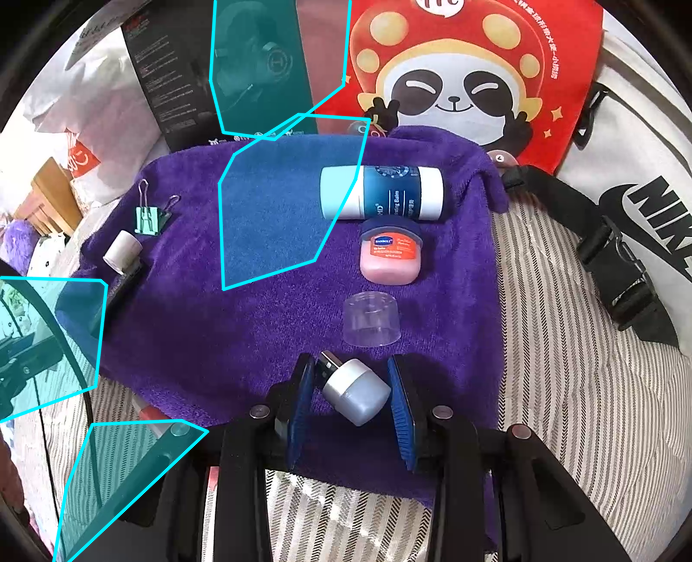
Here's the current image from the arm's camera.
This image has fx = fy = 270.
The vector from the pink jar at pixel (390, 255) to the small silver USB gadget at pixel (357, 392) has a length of 7.2 centimeters.
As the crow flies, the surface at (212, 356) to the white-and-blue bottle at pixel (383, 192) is 14.0 centimeters.
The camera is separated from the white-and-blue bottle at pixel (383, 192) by 14.9 centimeters.
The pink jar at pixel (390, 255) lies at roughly 13.8 centimeters from the camera.
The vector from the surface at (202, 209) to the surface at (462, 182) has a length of 21.2 centimeters.
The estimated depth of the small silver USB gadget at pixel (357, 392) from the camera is 9.9 centimeters.
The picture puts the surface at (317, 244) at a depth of 16.9 centimeters.
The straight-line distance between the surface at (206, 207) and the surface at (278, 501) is 22.7 centimeters.
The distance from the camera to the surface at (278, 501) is 10.0 centimeters.
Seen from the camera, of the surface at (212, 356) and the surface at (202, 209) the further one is the surface at (202, 209).
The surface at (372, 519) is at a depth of 9.3 centimeters.
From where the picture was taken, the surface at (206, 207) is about 20.3 centimeters away.
